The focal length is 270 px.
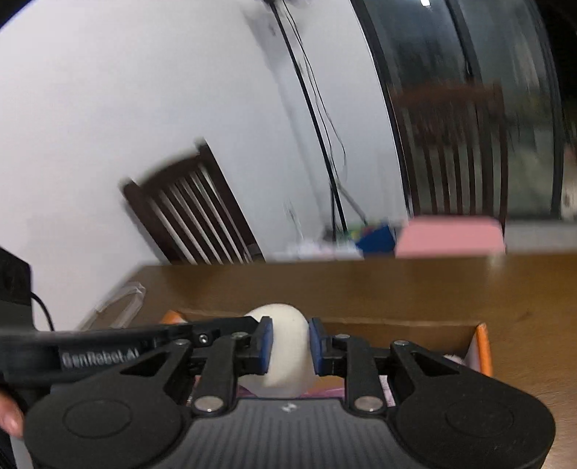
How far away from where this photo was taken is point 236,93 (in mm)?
1173

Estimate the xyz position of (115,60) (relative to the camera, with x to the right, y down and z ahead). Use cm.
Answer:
(-55.0, -57.7, 61.0)

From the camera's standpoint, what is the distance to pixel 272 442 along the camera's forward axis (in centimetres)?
4.0

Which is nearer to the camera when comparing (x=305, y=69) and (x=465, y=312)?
(x=465, y=312)

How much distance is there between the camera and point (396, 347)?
0.084 m

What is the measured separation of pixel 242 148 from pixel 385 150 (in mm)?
878

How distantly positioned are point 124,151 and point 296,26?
1236 mm

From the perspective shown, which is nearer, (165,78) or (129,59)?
(129,59)

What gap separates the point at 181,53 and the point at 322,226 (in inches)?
56.32

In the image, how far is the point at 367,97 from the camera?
4.582ft

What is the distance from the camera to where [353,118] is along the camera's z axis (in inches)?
58.32

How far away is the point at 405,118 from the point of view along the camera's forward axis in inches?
32.40

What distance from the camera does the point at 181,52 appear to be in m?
0.860

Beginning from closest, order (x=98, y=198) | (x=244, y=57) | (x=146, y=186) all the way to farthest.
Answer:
(x=98, y=198)
(x=146, y=186)
(x=244, y=57)

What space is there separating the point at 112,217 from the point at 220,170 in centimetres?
45.0

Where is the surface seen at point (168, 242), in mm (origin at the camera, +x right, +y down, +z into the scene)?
(-340, 18, 717)

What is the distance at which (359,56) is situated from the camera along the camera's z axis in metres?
1.273
